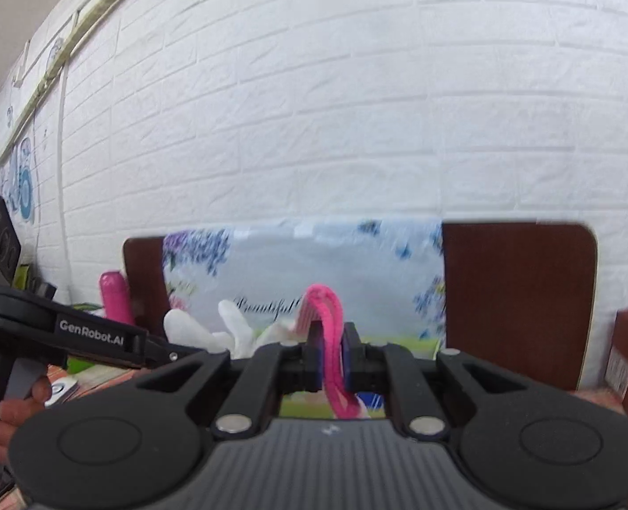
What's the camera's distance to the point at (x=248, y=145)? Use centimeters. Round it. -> 49 centimeters.
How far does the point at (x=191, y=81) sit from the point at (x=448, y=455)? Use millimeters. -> 641 millimeters.
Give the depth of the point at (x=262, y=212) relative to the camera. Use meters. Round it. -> 0.50 meters.
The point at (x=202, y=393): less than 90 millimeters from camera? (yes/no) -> Yes.
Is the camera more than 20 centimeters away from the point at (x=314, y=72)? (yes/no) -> Yes.
